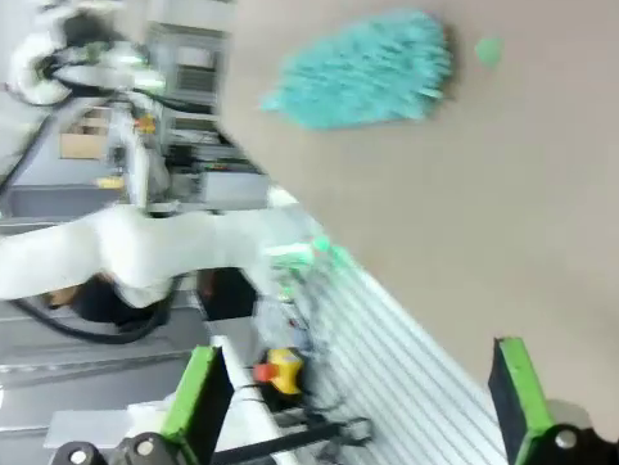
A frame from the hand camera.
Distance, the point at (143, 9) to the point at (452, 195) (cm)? roughly 198.5 centimeters
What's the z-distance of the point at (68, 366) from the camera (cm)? roughly 302.3 centimeters
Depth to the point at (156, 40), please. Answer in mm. roughly 2199 millimeters
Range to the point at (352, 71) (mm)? roughly 489 millimeters
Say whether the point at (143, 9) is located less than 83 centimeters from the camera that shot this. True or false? false
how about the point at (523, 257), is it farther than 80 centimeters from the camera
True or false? false
